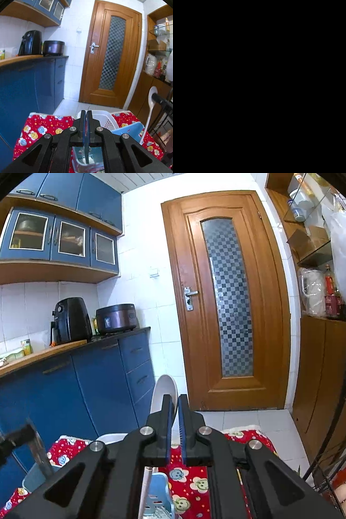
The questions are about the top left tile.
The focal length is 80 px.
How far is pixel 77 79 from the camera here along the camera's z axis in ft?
4.502

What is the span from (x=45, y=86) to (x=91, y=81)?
29.10 inches

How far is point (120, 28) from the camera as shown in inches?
38.99

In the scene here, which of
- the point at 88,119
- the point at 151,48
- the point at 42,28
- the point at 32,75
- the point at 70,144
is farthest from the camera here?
the point at 42,28

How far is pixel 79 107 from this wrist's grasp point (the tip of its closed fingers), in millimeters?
1271

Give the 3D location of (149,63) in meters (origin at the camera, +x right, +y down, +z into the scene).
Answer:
(0.890, -0.344, 0.890)

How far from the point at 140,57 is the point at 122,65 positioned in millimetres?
387

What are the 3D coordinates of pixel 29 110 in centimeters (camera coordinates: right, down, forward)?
(-46.8, 19.2, 53.5)

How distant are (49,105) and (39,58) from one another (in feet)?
1.983

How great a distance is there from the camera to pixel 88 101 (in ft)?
4.824

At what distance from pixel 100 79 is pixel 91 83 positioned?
16.3 centimetres

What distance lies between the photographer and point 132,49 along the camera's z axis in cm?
108.0

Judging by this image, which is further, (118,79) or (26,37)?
(118,79)

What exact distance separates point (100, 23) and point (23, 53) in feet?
3.663

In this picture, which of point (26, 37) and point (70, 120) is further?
point (26, 37)

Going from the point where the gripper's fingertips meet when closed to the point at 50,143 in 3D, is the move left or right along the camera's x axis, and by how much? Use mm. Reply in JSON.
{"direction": "left", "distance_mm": 34}

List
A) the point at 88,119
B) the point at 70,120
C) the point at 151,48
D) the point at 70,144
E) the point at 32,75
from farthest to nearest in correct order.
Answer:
the point at 151,48 → the point at 32,75 → the point at 70,120 → the point at 88,119 → the point at 70,144

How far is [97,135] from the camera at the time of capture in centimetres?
7.2

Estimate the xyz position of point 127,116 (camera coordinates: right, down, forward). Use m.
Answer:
(0.231, 0.165, 0.397)

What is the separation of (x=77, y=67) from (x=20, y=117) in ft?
3.547

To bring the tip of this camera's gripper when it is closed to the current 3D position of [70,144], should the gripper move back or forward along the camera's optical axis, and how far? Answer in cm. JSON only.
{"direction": "back", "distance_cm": 6.5}

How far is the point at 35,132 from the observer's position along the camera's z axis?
0.767 feet

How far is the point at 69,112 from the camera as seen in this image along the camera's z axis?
1199 mm

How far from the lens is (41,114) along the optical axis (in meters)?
0.319

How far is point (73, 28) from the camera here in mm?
1062

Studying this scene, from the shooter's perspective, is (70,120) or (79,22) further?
(79,22)

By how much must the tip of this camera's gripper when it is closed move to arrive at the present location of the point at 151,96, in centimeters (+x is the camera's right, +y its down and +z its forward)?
(17.3, -1.8, 4.2)
